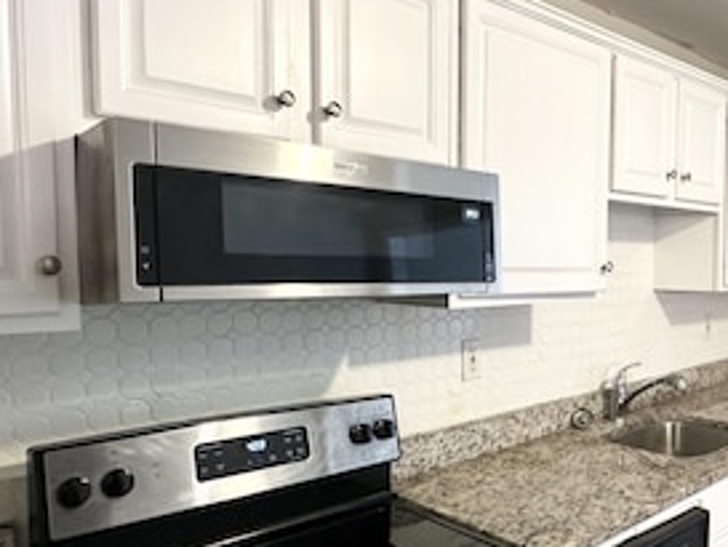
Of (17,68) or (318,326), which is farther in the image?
(318,326)

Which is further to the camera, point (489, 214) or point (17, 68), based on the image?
point (489, 214)

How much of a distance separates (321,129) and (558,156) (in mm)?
740

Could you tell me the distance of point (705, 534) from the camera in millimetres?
1614

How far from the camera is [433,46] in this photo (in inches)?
61.3

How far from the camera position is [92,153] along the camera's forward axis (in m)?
1.18

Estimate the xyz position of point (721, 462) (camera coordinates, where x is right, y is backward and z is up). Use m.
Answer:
(1.06, -1.75, -0.56)

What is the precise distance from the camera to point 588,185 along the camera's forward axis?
6.16ft

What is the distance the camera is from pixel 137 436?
4.65 feet

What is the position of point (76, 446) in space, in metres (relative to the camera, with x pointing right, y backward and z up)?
(-0.49, -1.36, -0.32)

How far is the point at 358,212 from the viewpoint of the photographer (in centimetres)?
135

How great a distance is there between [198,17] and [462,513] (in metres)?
1.19

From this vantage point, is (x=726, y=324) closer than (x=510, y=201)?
No

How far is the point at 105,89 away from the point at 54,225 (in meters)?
0.23

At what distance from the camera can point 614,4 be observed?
241cm

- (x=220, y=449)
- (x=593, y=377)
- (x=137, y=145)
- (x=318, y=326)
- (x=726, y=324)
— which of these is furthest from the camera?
(x=726, y=324)

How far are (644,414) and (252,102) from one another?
75.8 inches

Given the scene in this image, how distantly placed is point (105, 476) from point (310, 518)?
1.48 feet

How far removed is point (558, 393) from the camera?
7.46 ft

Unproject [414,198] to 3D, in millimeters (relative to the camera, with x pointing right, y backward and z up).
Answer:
(125, -1423, 154)

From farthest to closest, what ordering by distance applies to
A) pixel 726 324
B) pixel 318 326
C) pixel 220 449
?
pixel 726 324, pixel 318 326, pixel 220 449

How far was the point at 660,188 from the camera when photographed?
2101mm

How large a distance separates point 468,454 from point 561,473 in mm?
312
